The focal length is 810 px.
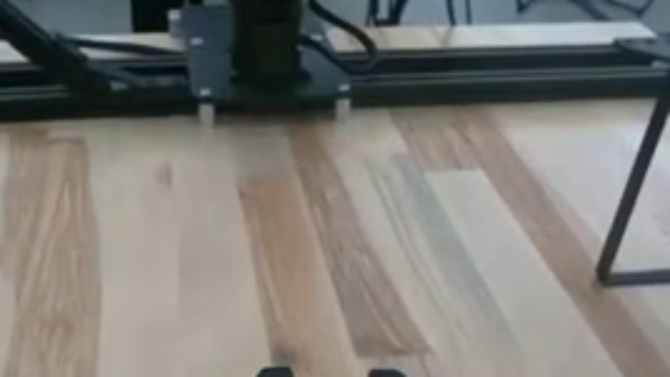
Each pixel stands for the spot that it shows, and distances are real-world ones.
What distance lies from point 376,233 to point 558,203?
13.2 cm

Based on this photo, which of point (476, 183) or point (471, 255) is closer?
point (471, 255)

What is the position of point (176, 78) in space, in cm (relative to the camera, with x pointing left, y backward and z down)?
(12.6, -63.8, -8.6)

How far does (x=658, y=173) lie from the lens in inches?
23.57

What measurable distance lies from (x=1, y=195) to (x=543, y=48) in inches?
19.25

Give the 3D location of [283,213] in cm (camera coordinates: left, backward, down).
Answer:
(3.4, -51.8, 1.7)

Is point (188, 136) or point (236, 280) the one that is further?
point (188, 136)

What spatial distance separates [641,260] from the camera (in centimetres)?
50.3

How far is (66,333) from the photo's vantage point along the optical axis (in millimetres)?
406

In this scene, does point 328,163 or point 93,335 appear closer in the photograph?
point 93,335

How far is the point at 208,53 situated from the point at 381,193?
22.1cm

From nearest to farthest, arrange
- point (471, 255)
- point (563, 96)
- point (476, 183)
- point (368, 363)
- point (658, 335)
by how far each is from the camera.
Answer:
point (368, 363), point (658, 335), point (471, 255), point (476, 183), point (563, 96)

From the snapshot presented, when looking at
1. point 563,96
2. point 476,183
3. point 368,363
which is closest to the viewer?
point 368,363

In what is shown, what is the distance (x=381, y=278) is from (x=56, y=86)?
0.32 meters

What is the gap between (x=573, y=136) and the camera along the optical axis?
2.103ft

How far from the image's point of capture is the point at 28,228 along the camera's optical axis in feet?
1.59

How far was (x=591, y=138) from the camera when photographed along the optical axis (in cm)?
63.9

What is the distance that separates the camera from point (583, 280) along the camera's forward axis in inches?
18.92

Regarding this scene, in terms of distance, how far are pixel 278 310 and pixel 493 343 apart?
0.11 m

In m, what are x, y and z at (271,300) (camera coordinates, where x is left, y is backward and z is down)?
(0.036, -0.442, 0.062)

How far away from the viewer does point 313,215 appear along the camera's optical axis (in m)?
0.52

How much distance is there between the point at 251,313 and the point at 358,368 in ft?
0.22

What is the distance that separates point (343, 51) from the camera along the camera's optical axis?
72.3cm
